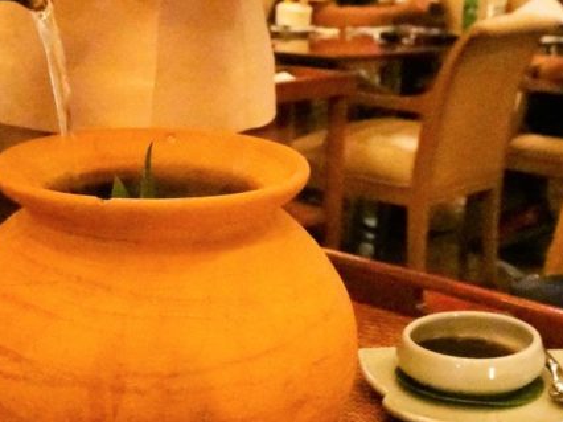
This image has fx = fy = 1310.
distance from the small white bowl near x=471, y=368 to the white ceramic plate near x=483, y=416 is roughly 2.7 cm
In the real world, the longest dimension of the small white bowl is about 8.3 cm.
